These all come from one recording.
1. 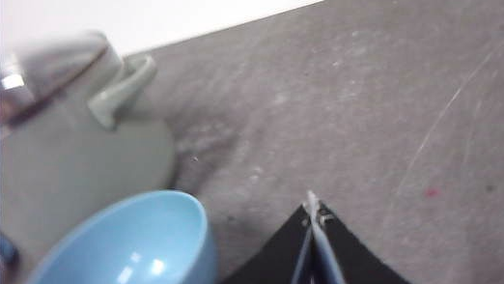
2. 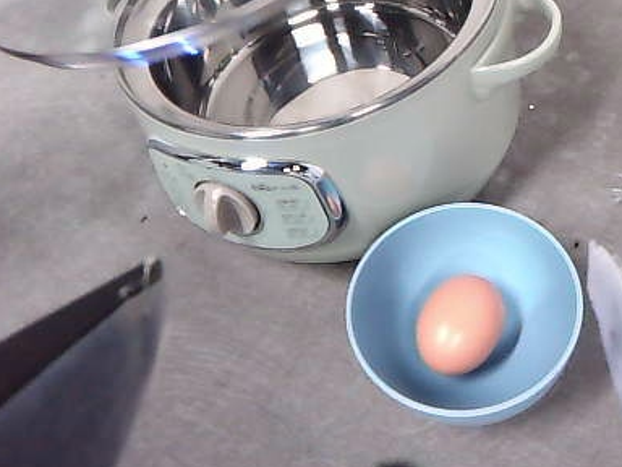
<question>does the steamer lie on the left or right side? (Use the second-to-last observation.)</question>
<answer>left</answer>
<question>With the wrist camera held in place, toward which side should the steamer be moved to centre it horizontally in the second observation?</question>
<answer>left</answer>
